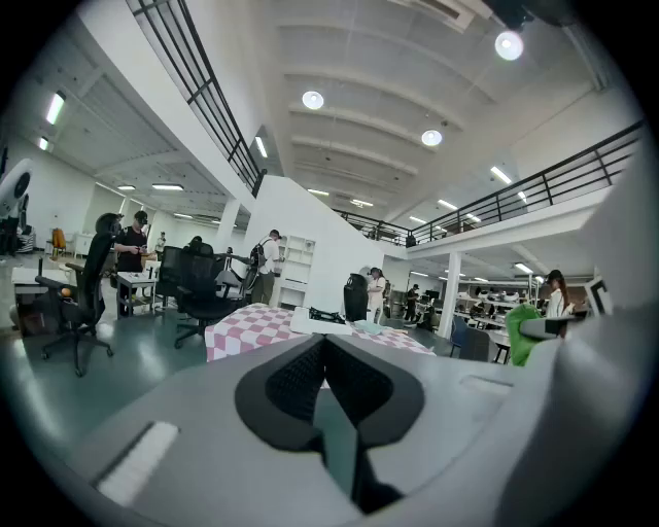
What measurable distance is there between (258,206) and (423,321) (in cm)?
613.8

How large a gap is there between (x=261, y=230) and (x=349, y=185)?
5.87 metres

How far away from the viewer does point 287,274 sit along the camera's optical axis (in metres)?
3.94

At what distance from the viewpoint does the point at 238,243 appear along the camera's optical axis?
5.80 m

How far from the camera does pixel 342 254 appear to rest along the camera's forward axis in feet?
13.87

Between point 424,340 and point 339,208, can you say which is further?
point 339,208

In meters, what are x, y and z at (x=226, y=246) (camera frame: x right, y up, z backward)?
(-2.254, 0.309, -3.170)

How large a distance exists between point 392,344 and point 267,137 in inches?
279.86

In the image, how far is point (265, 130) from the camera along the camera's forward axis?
4.46m

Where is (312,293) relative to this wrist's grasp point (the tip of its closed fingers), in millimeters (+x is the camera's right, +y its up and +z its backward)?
(-341, -839, -3899)

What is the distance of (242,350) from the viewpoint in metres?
0.57

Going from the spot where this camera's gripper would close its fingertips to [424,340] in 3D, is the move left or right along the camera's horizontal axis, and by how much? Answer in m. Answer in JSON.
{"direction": "right", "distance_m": 2.418}

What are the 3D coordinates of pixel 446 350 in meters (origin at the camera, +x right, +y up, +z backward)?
(2.592, -1.940, -2.527)

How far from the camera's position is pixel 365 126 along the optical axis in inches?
174.85

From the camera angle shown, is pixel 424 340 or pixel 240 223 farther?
pixel 240 223

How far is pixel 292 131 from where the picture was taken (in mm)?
5124

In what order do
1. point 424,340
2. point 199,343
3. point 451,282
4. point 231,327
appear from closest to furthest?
point 231,327 → point 199,343 → point 424,340 → point 451,282

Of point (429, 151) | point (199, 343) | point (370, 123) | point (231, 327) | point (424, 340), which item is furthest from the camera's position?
point (429, 151)

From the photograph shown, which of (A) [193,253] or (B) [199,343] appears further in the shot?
(A) [193,253]

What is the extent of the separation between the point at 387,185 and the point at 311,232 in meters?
5.50

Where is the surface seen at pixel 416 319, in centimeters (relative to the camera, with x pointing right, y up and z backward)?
(302.8, -198.0, -451.3)

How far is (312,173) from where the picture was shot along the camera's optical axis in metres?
7.42

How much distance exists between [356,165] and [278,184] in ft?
13.48

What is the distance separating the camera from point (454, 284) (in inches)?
137.39

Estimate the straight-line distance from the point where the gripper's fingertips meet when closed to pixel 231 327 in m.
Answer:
0.73

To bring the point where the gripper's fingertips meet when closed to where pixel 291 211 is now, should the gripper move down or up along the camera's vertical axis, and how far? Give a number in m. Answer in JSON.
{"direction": "up", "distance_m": 1.411}

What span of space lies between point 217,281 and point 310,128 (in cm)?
619.4
